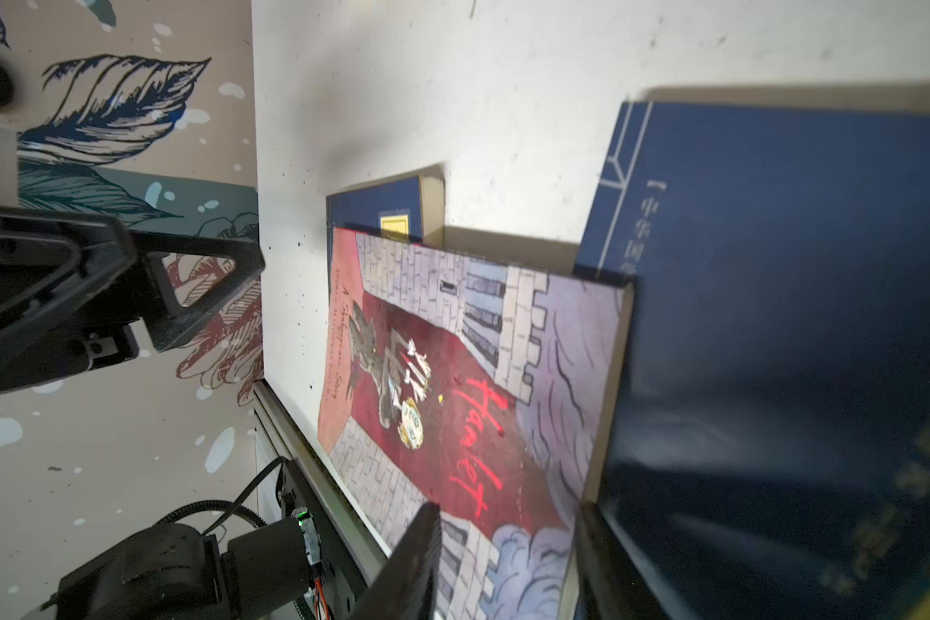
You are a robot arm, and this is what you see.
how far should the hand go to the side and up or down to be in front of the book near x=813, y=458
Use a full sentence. Centering the claw on the book near x=813, y=458 means moving it 59 millimetres to the right and 34 millimetres up.
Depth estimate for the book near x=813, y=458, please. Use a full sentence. The scene depth at the book near x=813, y=458 is 68 millimetres.
